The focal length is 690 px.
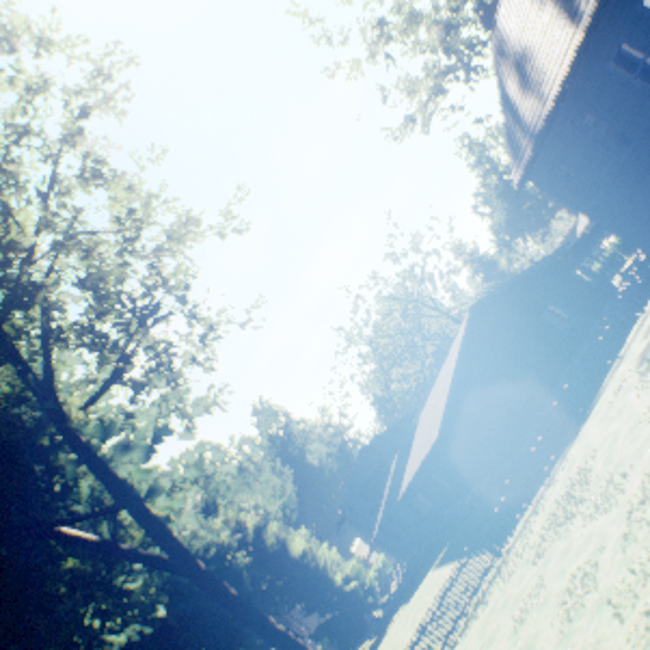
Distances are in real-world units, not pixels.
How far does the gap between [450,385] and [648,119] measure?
55.6ft

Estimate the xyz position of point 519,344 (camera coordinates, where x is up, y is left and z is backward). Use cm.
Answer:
(-97, -990, -3366)

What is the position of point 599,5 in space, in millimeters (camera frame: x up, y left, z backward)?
(7769, -6709, -15887)

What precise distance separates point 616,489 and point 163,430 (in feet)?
42.3

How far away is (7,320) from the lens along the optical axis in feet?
49.4

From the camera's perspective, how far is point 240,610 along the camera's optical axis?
1536 centimetres

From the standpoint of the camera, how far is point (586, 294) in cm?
3462

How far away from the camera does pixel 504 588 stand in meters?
21.3

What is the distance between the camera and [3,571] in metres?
16.6

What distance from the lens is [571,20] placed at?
17787 mm

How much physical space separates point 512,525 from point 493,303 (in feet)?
41.9

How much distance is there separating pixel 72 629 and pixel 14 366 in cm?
647

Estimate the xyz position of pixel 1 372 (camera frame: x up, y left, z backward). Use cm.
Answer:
(-100, 676, -1590)

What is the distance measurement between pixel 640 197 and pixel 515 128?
5268mm

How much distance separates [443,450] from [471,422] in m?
6.05

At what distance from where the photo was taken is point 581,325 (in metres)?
34.0

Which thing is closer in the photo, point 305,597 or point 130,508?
point 130,508

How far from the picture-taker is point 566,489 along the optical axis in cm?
2146

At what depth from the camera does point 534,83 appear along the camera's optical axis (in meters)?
21.1
